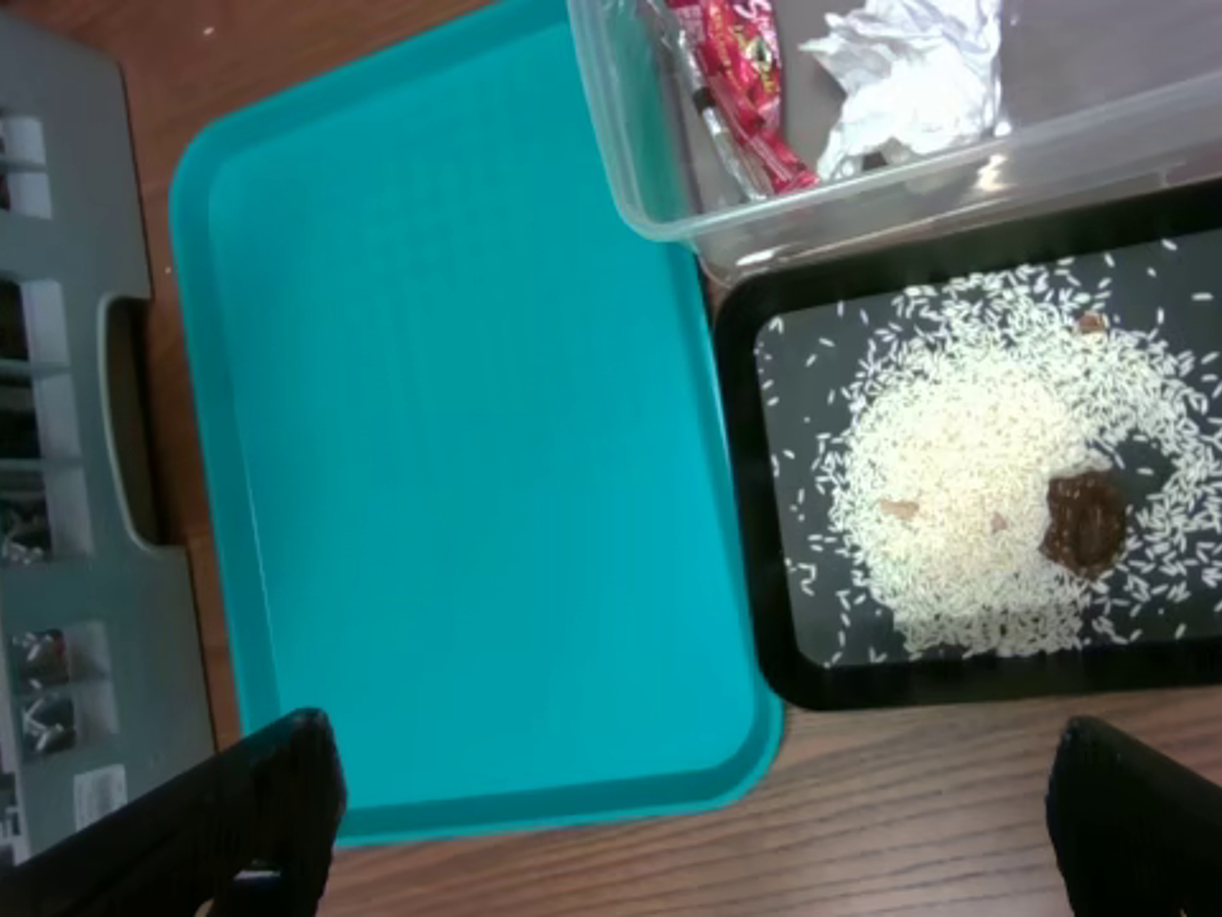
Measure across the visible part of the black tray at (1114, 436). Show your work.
Physical size ~ 19.6 cm
Endpoints: (1084, 209), (1148, 686)
Size in pixels = sqrt((1148 - 1084)**2 + (686 - 209)**2) = 481 px
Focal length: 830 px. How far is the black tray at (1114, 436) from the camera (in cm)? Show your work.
Distance = focal length * physical size / size in pixels = 830 * 19.6 / 481 = 33.8 cm
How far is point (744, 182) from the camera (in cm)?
35.9
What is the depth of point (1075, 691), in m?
0.32
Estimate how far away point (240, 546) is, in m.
0.47
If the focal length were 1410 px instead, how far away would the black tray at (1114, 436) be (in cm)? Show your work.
Distance = focal length * physical size / size in pixels = 1410 * 19.6 / 481 = 57.5 cm
